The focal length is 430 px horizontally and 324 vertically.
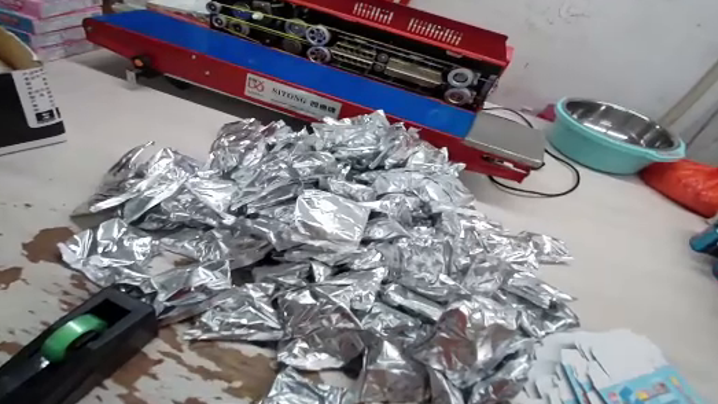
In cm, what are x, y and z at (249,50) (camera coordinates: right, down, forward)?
(-24.1, -45.4, 90.2)

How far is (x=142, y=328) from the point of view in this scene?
44.6 centimetres

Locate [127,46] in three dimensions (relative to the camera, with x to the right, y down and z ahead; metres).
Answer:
(-0.457, -0.416, 0.815)

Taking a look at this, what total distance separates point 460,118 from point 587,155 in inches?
17.09

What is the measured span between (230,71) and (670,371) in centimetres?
85.4

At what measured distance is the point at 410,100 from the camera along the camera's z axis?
0.801 m

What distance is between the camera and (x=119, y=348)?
1.391 feet

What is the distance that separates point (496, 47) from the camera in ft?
2.369

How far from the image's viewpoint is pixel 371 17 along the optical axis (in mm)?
768

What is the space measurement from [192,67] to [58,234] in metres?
0.458

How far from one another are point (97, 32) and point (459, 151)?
0.766 meters

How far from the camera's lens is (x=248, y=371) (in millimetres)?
469

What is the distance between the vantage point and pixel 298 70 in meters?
0.874

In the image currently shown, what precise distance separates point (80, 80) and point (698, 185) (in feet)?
4.501

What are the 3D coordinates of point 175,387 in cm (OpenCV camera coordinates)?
(-16.9, 22.2, 44.5)

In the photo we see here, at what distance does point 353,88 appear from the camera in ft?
2.738

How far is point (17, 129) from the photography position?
0.672 m
